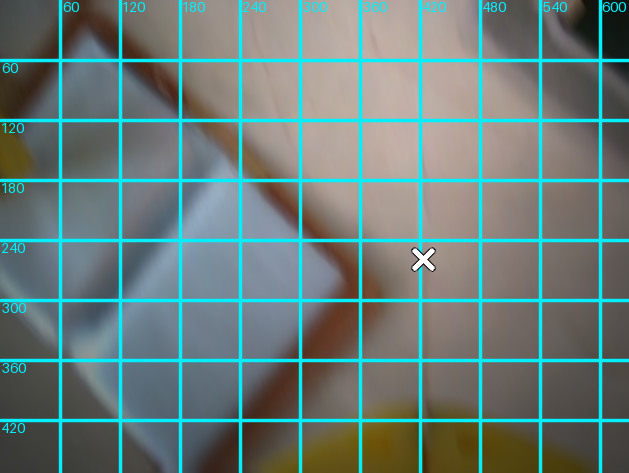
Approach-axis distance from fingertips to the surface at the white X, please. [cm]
12.2 cm.

